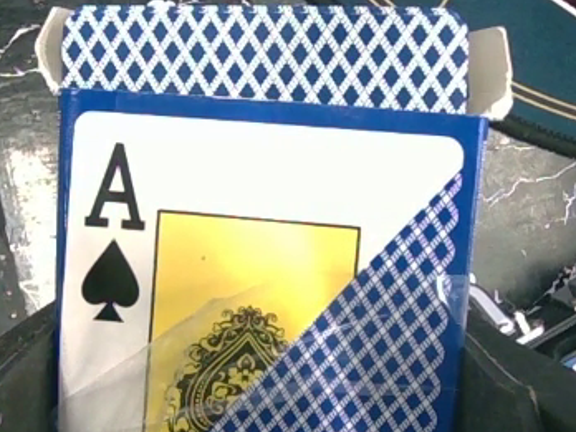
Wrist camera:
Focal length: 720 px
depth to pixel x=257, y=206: 10.9 cm
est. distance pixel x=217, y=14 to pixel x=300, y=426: 6.4 cm
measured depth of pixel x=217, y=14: 11.0 cm
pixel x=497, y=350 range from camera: 10.5 cm
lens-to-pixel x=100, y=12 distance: 11.1 cm
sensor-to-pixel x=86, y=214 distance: 11.1 cm
